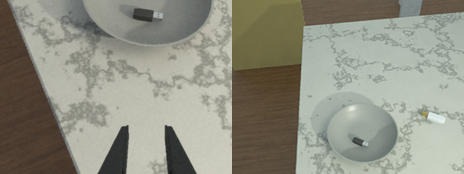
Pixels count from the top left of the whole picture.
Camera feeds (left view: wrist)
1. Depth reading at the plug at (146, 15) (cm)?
40.0 centimetres
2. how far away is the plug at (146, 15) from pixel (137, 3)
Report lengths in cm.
3.1 centimetres
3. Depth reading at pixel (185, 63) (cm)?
39.0 centimetres
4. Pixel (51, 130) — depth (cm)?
112.9 centimetres
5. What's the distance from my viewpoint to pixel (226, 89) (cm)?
37.7 centimetres
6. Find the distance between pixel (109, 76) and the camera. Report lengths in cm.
37.8 centimetres
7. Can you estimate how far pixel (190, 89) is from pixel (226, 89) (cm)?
4.2 centimetres
